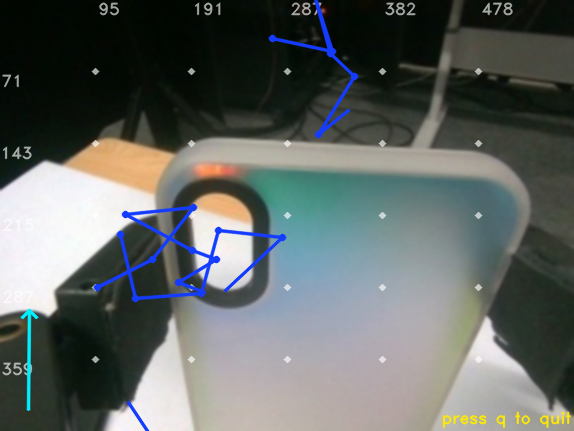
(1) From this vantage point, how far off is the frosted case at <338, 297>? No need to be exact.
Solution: 8 centimeters
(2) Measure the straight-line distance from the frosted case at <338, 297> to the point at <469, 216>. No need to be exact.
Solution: 3 centimeters
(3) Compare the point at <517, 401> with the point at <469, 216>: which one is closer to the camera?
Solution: The point at <469, 216>
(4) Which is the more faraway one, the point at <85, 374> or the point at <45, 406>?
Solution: The point at <85, 374>
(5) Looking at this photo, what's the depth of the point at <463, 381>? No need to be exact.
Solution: 28 centimeters
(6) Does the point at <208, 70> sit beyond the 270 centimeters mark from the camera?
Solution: No
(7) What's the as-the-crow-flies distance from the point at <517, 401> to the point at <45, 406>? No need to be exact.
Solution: 31 centimeters
